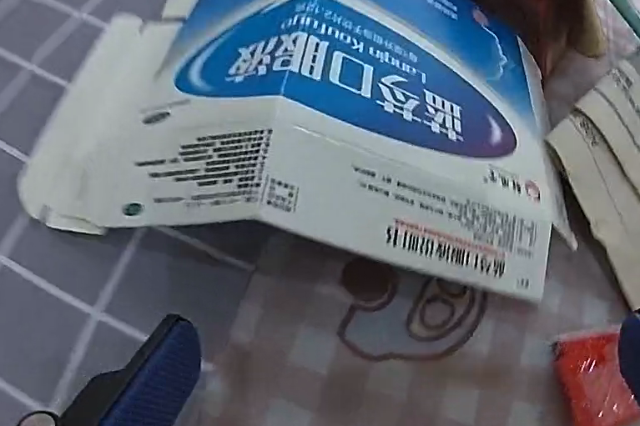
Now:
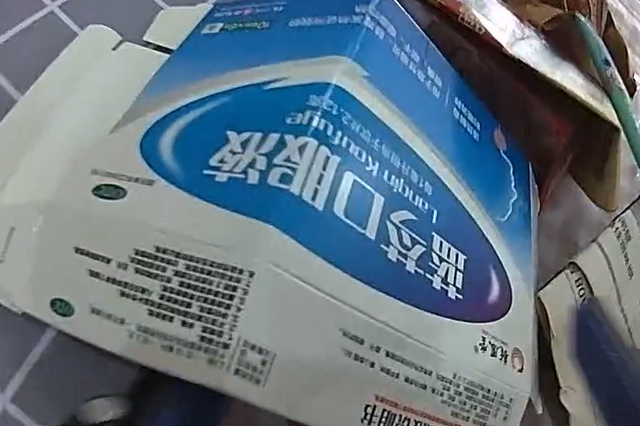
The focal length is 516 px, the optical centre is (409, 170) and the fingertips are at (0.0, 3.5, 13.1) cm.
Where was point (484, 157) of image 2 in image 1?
[465, 32]
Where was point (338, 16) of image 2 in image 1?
out of view
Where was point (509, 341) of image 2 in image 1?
[519, 174]
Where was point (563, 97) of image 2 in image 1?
out of view
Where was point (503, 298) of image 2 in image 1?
[506, 139]
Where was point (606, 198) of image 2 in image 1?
[592, 47]
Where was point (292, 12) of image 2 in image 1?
out of view
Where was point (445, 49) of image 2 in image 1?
out of view
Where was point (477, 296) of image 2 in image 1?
[478, 138]
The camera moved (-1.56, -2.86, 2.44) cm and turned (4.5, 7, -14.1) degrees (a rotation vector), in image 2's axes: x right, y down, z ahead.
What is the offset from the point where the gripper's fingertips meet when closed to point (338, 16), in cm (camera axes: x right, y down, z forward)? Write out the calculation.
Same point in image 1: out of view, so can't triangulate
Depth ≈ 13.8 cm
Right of the camera ≈ -2.0 cm
Down from the camera ≈ -4.3 cm
Offset = (right, down, depth) - fingertips = (-2.0, -4.3, 13.8) - (0.0, 3.5, 13.1) = (-2.0, -7.8, 0.7) cm
If I closed now, would that point be between the fingertips? no
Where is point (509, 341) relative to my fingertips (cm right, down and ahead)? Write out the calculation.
Same point in image 1: (519, 174)
Lens distortion: too large to triangulate
Depth ≈ 13.6 cm
Right of the camera ≈ 2.8 cm
Down from the camera ≈ 4.8 cm
Offset = (right, down, depth) - fingertips = (2.8, 4.8, 13.6) - (0.0, 3.5, 13.1) = (2.8, 1.3, 0.5) cm
If I closed now, would that point be between the fingertips? maybe
